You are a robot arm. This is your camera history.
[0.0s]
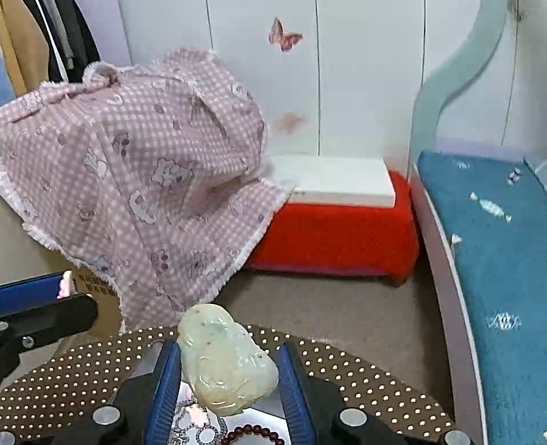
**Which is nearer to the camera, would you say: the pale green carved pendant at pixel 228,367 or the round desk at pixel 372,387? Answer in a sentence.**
When the pale green carved pendant at pixel 228,367 and the round desk at pixel 372,387 are compared by distance to the camera, the closer is the pale green carved pendant.

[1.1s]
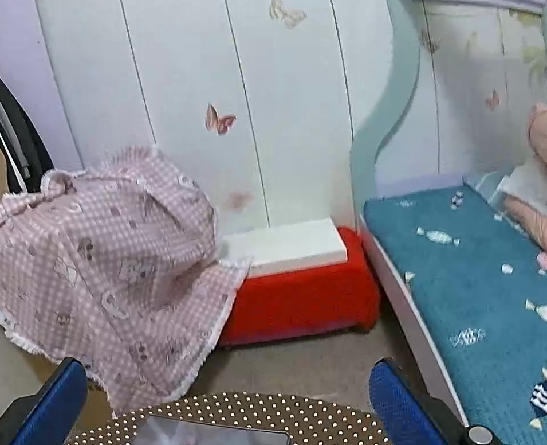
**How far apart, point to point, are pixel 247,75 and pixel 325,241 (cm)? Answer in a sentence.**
The segment joining pixel 247,75 and pixel 325,241 has a length of 70.6cm.

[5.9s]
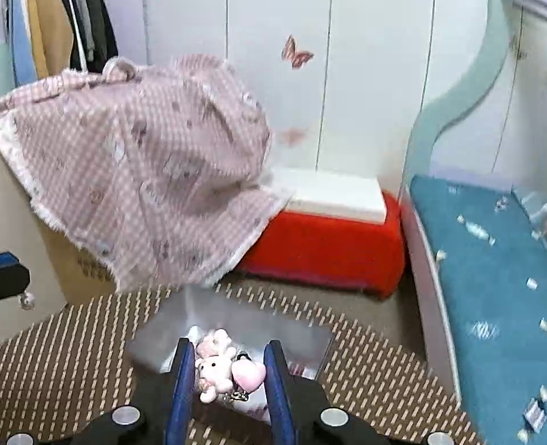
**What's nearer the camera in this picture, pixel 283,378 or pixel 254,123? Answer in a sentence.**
Checking pixel 283,378 against pixel 254,123, the one with less depth is pixel 283,378.

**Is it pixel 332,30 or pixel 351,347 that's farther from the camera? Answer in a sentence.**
Between pixel 332,30 and pixel 351,347, the greater distance from the camera belongs to pixel 332,30.

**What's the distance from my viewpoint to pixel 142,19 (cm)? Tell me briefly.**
Pixel 142,19 lies at roughly 121.9cm from the camera.

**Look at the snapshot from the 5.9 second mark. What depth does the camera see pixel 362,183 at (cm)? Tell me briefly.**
The camera sees pixel 362,183 at a depth of 143.7cm.

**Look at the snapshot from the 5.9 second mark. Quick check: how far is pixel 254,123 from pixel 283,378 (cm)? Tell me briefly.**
distance from pixel 254,123 to pixel 283,378 is roughly 114.7cm

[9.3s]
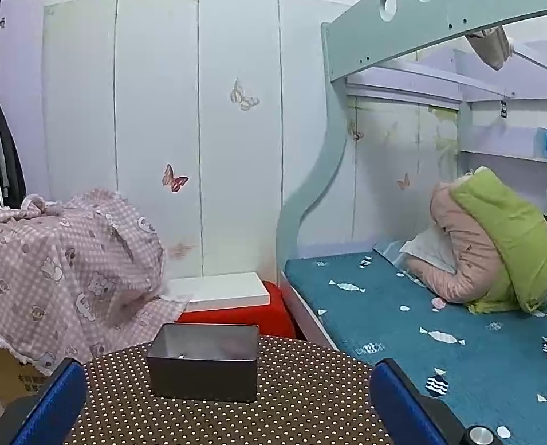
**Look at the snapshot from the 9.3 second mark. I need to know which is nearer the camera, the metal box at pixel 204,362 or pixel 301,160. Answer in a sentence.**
Between the metal box at pixel 204,362 and pixel 301,160, the one that comes first in depth is the metal box at pixel 204,362.

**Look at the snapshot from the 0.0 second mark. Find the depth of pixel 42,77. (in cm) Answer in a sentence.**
Relative to the camera, pixel 42,77 sits at a depth of 91.4cm.

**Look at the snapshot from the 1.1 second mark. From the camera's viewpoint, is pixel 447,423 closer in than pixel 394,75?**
Yes

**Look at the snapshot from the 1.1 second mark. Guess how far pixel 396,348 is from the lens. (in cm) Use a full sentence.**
The distance from the camera to pixel 396,348 comes out to 127.6cm.

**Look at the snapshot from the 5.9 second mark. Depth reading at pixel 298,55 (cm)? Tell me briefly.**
From the lens, pixel 298,55 is about 129.5cm away.

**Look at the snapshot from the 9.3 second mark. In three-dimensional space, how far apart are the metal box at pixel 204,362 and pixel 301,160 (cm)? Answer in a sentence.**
Measured point to point, the metal box at pixel 204,362 and pixel 301,160 are 145.2cm apart.

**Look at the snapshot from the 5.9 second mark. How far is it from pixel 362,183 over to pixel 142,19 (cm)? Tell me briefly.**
Straight-line distance, pixel 362,183 to pixel 142,19: 113.8cm.

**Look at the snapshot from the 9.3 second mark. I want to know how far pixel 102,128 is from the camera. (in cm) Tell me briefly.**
The range from the camera to pixel 102,128 is 149.2cm.

